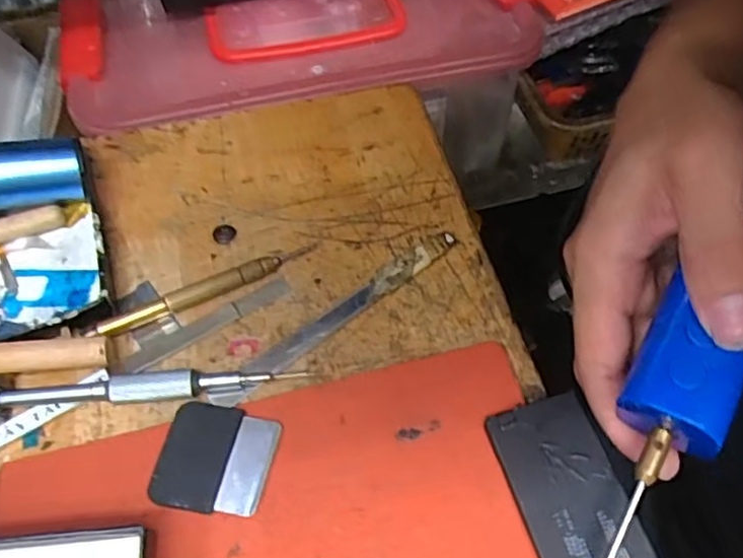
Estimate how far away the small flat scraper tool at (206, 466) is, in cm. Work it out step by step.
Edges: (232, 408), (198, 513)
Real span across the line of sight ≈ 4.2 cm
Span in the image = √((232 - 198)² + (513 - 408)²) = 110 px
Focal length ≈ 640 px
Distance from the camera = focal length · real span / span in the image = 640 · 4.2 / 110 = 24.4 cm
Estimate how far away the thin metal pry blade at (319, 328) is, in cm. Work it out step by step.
Edges: (216, 403), (452, 235)
Real span across the line of sight ≈ 12.7 cm
Span in the image = √((452 - 216)² + (403 - 235)²) = 290 px
Distance from the camera = focal length · real span / span in the image = 640 · 12.7 / 290 = 28.0 cm
